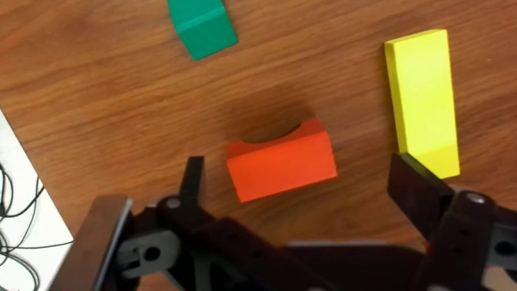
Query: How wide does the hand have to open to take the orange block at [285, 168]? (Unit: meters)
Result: approx. 0.032 m
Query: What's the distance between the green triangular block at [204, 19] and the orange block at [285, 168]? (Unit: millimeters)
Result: approx. 96 mm
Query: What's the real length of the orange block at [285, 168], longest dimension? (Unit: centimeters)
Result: approx. 6.1 cm
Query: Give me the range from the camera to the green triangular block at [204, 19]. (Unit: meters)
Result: approx. 0.186 m
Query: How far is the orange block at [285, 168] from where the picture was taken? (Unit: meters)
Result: approx. 0.200 m
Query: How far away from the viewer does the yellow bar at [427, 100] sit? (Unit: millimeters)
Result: approx. 198 mm
